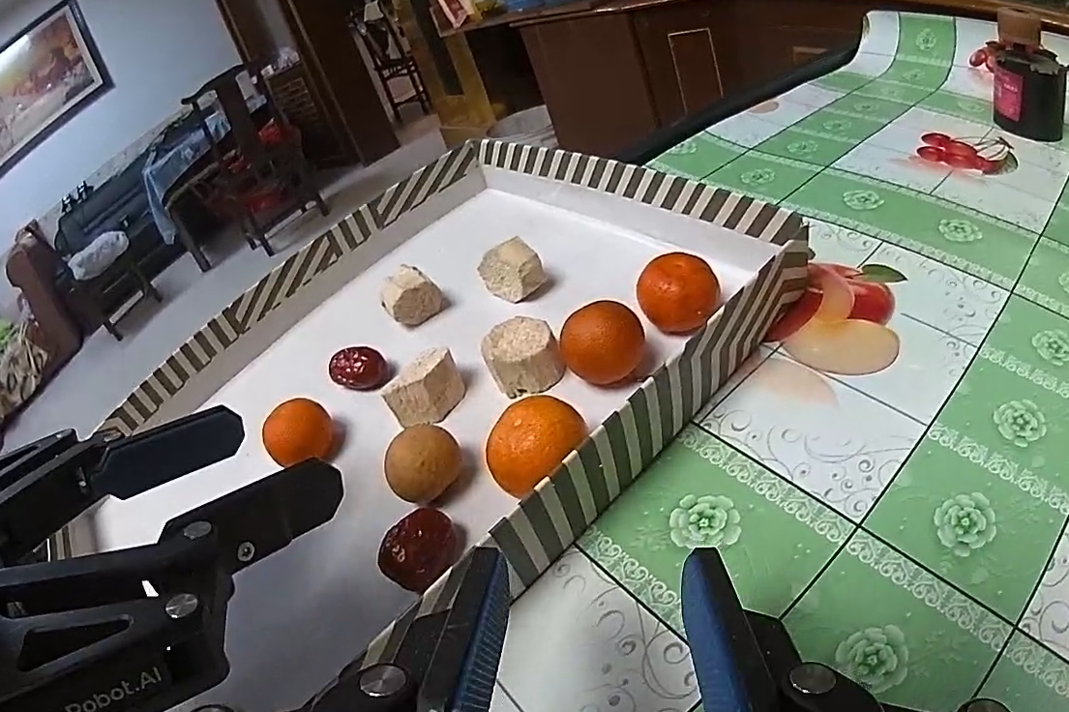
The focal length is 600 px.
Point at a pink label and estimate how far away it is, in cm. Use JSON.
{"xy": [1007, 83], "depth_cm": 28.3}
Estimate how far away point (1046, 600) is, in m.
0.125
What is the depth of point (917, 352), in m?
0.200
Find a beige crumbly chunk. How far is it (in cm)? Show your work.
Position in the image: (513, 271)
Edge pixels: (496, 244), (527, 296)
Size in the image = sqrt((527 - 496)**2 + (296 - 244)**2) = 61 px
True size ~ 2.7 cm
Distance from the camera = focal length * true size / size in the image = 600 * 2.7 / 61 = 26.6 cm
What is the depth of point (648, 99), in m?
1.305
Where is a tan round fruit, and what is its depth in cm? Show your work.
Position in the image: (422, 463)
Edge pixels: (393, 490), (449, 434)
Size in the image = sqrt((449 - 393)**2 + (490 - 434)**2) = 79 px
True size ~ 2.7 cm
Distance from the camera = focal length * true size / size in the image = 600 * 2.7 / 79 = 20.5 cm
